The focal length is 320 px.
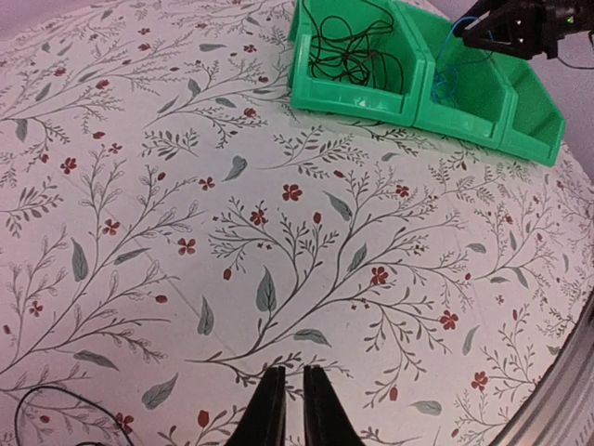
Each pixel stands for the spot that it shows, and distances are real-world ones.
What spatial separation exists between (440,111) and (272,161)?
17.5 centimetres

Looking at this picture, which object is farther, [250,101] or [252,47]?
[252,47]

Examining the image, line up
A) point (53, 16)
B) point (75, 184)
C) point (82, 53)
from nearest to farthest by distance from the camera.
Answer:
point (75, 184) → point (82, 53) → point (53, 16)

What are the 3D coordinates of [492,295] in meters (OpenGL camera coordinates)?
(0.185, -0.072, -0.250)

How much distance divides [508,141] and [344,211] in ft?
0.740

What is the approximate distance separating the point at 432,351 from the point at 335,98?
22.8 cm

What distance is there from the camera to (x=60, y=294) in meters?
0.181

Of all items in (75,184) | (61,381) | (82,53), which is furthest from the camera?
(82,53)

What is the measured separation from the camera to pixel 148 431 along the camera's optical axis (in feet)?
0.514

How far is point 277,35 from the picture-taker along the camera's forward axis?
35.6 cm

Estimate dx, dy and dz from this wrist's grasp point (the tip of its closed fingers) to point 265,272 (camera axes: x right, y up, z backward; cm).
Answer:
(-2.0, 1.3, -12.8)

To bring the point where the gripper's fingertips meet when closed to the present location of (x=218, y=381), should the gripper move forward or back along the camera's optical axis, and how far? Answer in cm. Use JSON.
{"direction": "forward", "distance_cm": 8.8}

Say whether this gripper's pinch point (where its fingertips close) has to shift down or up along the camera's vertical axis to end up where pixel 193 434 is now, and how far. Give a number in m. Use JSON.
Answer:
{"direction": "down", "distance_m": 0.085}

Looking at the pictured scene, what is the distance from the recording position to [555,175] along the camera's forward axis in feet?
1.201

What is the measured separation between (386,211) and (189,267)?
167mm

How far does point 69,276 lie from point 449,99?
1.497ft

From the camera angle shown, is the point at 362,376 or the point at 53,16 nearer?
the point at 362,376

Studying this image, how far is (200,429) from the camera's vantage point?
165 millimetres

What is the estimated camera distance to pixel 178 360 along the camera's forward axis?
0.598ft

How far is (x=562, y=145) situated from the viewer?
1.369 feet

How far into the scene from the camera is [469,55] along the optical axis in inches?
13.18

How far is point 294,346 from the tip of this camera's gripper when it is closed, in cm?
11.4

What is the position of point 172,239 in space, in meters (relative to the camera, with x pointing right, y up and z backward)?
(-0.088, -0.015, -0.218)

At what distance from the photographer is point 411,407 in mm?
194

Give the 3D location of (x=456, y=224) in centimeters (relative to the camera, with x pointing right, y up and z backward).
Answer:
(15.5, -0.6, -27.7)

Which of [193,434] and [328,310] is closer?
[193,434]

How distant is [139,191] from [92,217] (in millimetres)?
44
